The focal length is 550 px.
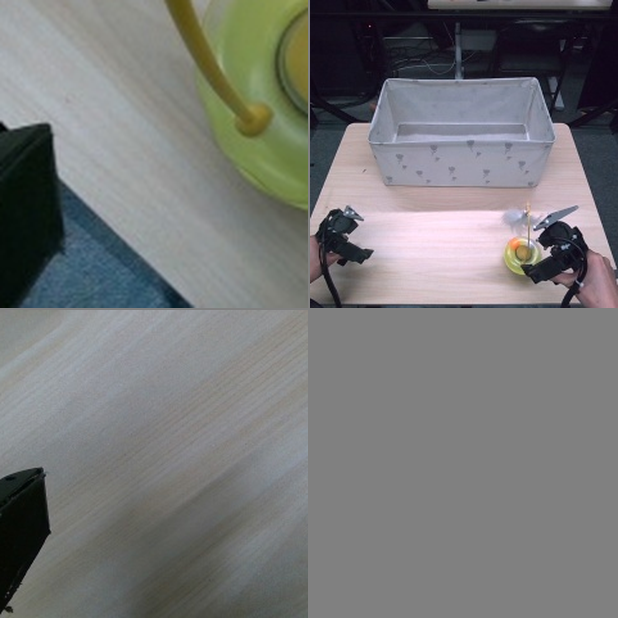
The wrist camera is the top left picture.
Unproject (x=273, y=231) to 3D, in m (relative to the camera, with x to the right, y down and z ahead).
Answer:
(0.045, 0.029, 0.205)

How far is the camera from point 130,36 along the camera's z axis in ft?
0.736

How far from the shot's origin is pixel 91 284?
0.860 ft

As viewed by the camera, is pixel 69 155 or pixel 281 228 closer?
pixel 281 228

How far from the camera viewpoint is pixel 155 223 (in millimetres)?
218

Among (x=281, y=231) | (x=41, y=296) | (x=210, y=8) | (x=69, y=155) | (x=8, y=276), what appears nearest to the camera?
(x=8, y=276)

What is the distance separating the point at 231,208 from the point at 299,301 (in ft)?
0.140

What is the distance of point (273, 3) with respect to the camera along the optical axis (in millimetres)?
157

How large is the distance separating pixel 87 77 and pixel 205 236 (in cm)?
7.9

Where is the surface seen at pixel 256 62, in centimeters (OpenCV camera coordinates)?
(3.0, -2.7, 15.9)

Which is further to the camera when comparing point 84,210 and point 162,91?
point 84,210

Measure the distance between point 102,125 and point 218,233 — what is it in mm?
63

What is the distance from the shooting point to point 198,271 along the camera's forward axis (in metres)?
0.212

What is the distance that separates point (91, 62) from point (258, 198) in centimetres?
8.6

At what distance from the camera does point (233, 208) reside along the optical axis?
0.686 feet

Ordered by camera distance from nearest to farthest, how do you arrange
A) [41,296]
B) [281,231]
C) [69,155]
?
[281,231] → [69,155] → [41,296]

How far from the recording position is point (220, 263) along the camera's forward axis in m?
0.210

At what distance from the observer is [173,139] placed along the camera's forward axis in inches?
8.55

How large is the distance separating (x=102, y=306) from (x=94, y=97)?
0.312 feet

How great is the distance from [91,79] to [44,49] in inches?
0.96

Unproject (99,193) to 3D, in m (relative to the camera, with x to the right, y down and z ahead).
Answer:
(-0.020, 0.015, 0.225)

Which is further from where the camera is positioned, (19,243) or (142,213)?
(142,213)

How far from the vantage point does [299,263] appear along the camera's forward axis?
0.660 feet
